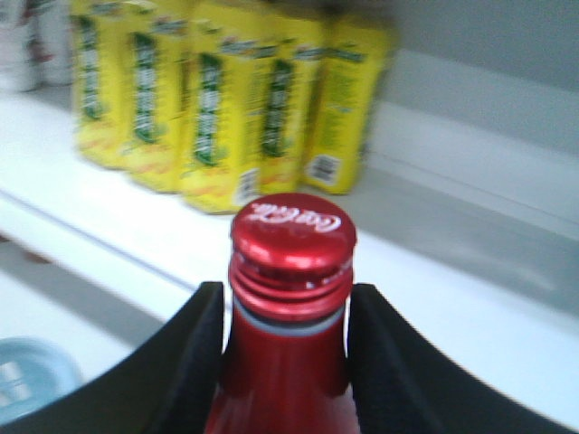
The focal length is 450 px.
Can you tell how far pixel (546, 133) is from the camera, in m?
I'd estimate 0.483 m.

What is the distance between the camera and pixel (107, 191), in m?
0.406 m.

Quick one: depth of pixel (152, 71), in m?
Looks like 0.359 m.

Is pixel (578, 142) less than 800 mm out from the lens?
yes

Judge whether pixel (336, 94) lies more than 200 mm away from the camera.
yes

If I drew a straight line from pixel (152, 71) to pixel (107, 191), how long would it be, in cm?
Best guess: 11.9 cm.

